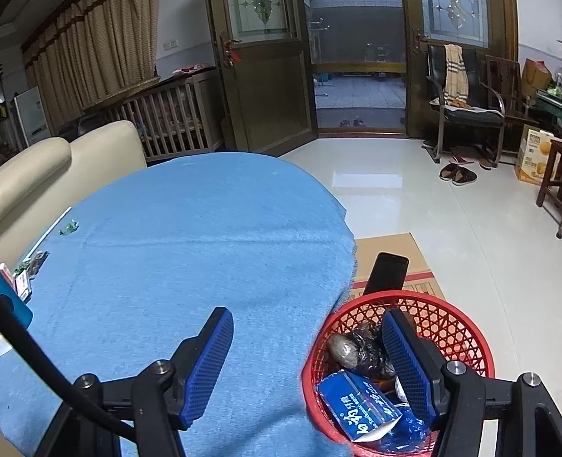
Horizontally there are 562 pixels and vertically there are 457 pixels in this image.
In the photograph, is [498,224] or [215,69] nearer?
[498,224]

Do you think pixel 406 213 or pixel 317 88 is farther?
pixel 317 88

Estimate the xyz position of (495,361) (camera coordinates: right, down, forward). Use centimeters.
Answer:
(73.5, 46.4, 67.5)

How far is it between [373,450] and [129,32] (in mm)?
3598

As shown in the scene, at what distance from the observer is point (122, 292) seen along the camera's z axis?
0.384 meters

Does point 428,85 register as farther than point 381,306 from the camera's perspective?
Yes

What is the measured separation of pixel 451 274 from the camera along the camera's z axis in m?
1.046

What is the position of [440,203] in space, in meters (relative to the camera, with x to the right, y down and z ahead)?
(0.953, -0.154, 1.479)

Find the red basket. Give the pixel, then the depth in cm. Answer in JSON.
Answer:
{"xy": [460, 326], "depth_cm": 31.1}

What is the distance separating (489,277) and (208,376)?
51.52 inches

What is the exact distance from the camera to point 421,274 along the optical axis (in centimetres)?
54.9

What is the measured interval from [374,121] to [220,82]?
1.730m

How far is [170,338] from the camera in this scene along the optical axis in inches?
11.99

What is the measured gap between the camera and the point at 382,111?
2.696m

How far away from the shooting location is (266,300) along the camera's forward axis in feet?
1.088

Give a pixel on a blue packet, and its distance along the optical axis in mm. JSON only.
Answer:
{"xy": [358, 410], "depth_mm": 252}

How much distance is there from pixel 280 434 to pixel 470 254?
1.271 m

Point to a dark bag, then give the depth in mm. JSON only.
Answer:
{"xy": [364, 351], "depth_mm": 310}

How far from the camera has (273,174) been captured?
629 millimetres

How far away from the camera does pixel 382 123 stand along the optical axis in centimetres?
268.6
